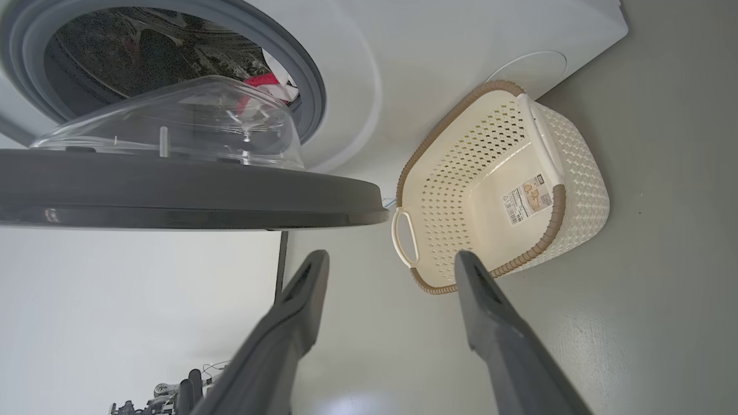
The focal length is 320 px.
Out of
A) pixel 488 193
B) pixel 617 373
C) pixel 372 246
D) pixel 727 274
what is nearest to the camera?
pixel 727 274

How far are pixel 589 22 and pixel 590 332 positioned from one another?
37.3cm

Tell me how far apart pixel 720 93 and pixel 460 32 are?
0.27 m

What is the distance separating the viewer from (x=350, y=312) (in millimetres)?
1089

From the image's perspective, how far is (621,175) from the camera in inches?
14.74

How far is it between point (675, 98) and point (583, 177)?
0.13 meters

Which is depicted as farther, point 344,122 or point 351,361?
point 351,361

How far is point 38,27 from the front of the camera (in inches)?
10.73

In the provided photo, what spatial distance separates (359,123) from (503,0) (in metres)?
0.24

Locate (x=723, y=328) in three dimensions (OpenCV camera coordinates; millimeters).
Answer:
(346, 118, 281)

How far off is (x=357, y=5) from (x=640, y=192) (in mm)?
373

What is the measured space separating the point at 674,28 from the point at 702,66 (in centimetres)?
5.6

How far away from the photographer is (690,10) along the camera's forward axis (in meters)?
0.31

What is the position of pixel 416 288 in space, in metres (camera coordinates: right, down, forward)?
(0.112, 0.193, 0.753)

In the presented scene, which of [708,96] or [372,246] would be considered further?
[372,246]

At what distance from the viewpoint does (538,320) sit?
47.0 cm

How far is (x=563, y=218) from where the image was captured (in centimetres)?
29.9

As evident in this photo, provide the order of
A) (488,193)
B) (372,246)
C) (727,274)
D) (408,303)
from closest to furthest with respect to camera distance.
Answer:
(727,274)
(488,193)
(408,303)
(372,246)

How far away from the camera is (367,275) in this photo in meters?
0.99

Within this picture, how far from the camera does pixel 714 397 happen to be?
0.28 m

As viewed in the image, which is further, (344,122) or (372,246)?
(372,246)

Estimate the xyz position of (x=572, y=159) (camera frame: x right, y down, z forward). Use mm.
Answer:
(227, -53, 345)

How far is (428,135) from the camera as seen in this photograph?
509mm
